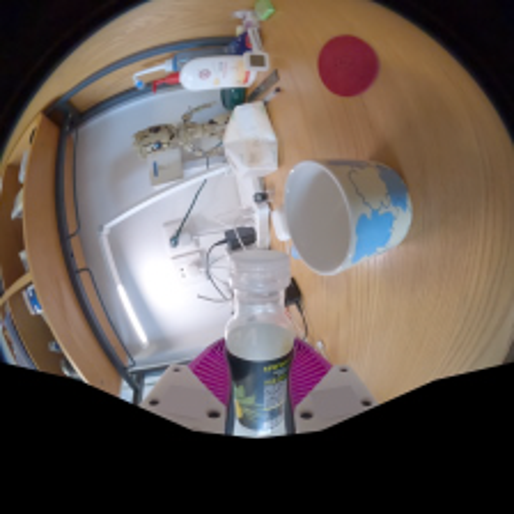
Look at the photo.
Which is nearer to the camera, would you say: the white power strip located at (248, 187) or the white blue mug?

white blue mug

